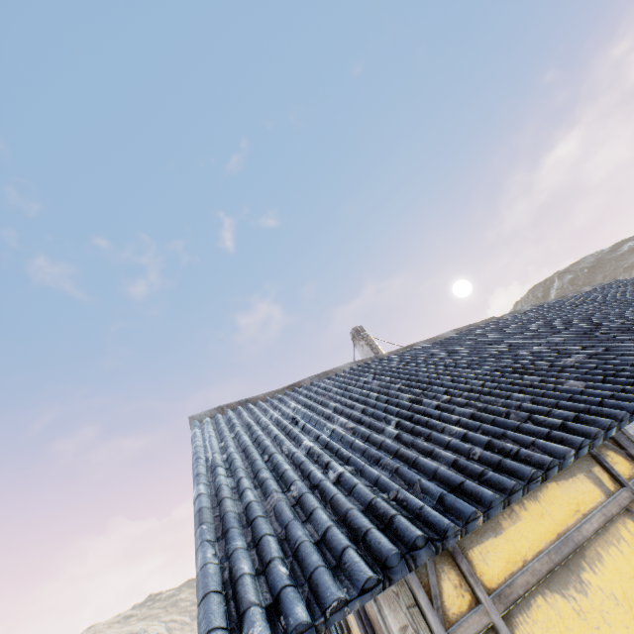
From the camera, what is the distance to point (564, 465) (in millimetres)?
2236

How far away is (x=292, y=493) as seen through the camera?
2561 mm

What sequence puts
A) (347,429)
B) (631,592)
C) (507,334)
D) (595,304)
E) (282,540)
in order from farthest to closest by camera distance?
1. (595,304)
2. (507,334)
3. (347,429)
4. (631,592)
5. (282,540)

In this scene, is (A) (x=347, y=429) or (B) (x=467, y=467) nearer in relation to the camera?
(B) (x=467, y=467)

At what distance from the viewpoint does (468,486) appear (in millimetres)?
2100

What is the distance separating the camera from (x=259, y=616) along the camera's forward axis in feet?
5.04

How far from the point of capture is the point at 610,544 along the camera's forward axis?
2455mm

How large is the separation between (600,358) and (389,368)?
3.00 m

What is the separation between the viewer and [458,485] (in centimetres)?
216

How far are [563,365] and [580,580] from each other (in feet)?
7.78

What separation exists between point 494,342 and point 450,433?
12.4 ft

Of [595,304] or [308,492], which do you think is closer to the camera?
[308,492]

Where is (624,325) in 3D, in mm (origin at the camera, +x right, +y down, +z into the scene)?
(4780, 131, 4926)

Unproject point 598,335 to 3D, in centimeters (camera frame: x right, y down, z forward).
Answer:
(425, 28, 478)

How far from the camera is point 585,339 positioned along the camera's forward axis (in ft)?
15.6

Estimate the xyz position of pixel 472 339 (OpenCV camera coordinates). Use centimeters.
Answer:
(337, 48, 689)

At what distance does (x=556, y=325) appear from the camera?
6.03m

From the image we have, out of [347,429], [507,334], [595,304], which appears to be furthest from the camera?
[595,304]

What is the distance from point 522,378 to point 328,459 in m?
2.57

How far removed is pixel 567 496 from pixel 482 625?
1.32 metres

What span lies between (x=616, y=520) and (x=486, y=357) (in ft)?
8.93

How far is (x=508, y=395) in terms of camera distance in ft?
11.1

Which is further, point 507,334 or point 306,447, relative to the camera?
point 507,334
